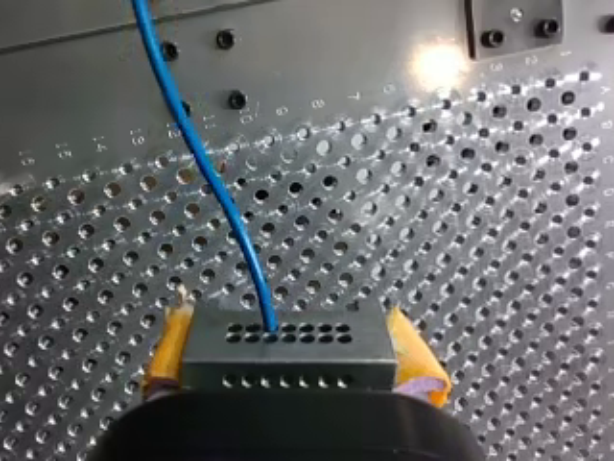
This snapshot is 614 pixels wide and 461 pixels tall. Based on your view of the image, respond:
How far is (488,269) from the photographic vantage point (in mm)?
357

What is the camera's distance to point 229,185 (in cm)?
32.3

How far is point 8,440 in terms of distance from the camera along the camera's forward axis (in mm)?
344

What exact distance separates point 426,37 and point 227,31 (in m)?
0.107

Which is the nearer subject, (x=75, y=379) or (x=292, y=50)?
(x=292, y=50)

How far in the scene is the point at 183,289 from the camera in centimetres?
33.3

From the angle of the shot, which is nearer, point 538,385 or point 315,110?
point 315,110

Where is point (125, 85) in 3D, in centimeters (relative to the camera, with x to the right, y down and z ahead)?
(-9.6, -7.6, 30.4)

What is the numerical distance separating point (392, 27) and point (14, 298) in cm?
25.9

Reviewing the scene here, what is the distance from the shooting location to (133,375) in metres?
0.344

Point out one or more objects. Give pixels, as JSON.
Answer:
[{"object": "grey connector", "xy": [288, 348]}, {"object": "blue cable", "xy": [202, 168]}]

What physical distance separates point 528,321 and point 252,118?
0.701ft

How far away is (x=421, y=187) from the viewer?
0.338 metres

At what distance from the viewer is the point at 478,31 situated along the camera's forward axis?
0.318m

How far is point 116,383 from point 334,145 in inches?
7.58

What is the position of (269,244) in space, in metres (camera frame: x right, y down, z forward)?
(-0.022, 0.008, 0.335)

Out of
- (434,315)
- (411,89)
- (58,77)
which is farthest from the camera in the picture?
(434,315)

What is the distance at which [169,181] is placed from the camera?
319 millimetres
